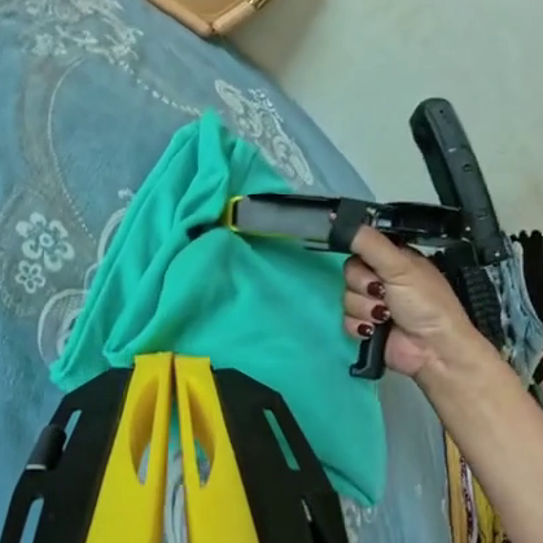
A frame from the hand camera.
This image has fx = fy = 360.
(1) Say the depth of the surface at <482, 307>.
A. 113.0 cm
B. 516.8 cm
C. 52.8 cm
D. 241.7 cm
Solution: A. 113.0 cm
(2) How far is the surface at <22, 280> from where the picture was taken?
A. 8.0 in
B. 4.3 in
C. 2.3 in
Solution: A. 8.0 in
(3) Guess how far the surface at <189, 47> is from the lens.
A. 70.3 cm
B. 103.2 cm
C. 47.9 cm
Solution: A. 70.3 cm
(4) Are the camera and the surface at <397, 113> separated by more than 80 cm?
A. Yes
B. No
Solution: A. Yes
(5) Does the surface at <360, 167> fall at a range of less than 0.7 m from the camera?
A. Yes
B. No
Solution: B. No
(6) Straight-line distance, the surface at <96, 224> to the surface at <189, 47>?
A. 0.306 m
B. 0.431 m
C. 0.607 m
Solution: C. 0.607 m
